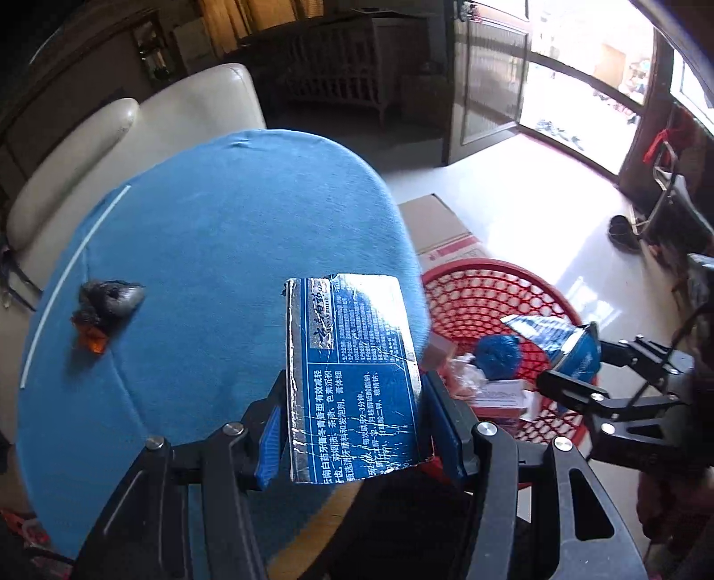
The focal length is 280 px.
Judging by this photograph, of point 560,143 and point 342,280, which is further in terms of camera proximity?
point 560,143

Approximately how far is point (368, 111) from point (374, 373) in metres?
2.142

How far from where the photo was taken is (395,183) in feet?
4.102

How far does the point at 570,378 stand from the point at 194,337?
292 millimetres

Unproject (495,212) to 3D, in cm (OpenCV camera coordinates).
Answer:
(63.6, -43.1, 109.2)

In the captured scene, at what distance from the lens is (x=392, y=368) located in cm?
10.8

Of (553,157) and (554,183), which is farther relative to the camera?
(553,157)

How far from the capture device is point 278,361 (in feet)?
0.649

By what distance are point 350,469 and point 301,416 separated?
0.086 feet

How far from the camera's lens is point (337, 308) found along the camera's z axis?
11.6 centimetres

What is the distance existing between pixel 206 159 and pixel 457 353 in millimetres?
568

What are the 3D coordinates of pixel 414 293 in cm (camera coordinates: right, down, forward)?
(4.7, -1.0, 21.6)

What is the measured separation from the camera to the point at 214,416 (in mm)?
178

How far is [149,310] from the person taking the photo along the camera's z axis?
0.794 feet

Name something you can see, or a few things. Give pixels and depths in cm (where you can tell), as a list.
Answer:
- white strip (68, 269)
- cream armchair (134, 125)
- basket (473, 290): 30.7 cm
- blue ball (498, 357): 29.3 cm
- blue-clothed round table (214, 232): 28.9 cm
- orange scrap (105, 308)

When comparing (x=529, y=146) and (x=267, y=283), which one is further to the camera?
(x=529, y=146)

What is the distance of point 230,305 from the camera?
230mm

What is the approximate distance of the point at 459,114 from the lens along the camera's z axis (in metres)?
1.051
